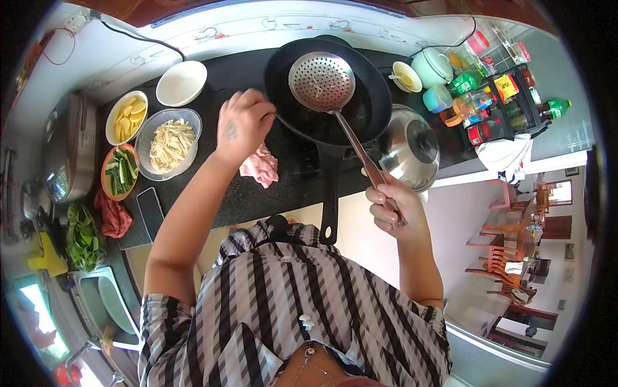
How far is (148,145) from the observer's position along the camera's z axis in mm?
442

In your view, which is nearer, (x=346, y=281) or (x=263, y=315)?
(x=263, y=315)

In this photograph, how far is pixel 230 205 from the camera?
52.0 centimetres

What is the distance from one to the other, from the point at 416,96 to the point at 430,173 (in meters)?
0.37

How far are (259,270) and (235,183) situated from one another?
35.1 centimetres

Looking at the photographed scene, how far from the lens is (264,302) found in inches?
7.50

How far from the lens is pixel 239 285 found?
0.20 metres

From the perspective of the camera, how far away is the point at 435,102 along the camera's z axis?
610 mm

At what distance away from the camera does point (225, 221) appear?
1.686 ft

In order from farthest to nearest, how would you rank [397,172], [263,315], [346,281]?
[397,172], [346,281], [263,315]

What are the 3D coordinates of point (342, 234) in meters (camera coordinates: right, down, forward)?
(0.316, 0.277, 1.360)

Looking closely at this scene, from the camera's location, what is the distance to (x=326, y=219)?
1.252ft

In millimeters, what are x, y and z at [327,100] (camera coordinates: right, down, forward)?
(70, -220, 420)

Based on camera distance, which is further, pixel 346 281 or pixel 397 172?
pixel 397 172

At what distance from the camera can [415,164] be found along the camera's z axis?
0.62m

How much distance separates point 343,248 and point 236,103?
1320 millimetres

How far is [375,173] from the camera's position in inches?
12.35

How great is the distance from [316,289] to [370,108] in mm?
518

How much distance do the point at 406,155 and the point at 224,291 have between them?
0.67 meters

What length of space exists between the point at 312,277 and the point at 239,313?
4.01 inches

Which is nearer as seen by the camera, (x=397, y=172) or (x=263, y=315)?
(x=263, y=315)

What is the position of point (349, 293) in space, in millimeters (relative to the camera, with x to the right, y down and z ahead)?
(63, 121, 216)

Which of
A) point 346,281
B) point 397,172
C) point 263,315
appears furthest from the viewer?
point 397,172
